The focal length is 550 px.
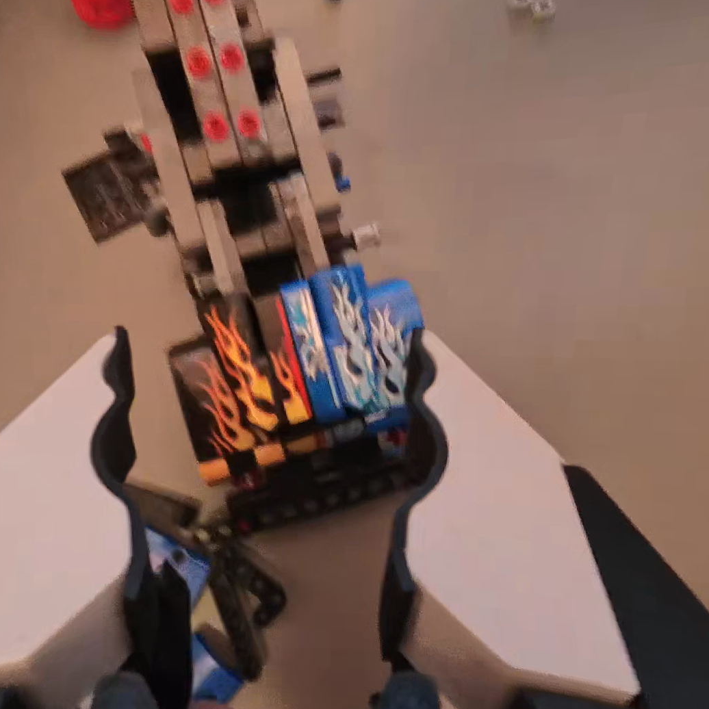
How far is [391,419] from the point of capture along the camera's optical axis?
0.162 meters

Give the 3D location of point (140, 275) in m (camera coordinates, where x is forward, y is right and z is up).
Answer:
(0.210, -0.086, 0.030)

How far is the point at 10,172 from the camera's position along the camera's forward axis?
0.210m

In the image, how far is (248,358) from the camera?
14.6 centimetres

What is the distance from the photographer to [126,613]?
0.212 ft

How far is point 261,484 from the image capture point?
7.38 inches

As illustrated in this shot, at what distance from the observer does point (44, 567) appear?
6.5 centimetres

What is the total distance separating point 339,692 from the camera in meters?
0.192

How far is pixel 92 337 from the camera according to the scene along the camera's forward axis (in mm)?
203

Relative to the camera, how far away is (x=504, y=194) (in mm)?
234
